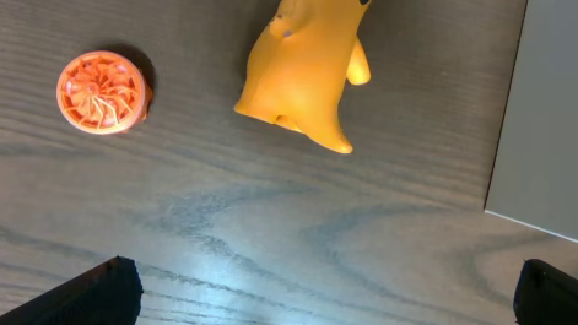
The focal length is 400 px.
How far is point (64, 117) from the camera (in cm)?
26.5
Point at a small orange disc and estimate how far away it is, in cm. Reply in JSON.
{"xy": [104, 95], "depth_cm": 24.4}
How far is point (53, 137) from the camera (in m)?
0.264
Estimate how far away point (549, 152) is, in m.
0.239
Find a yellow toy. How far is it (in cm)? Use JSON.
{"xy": [307, 58], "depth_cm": 21.9}
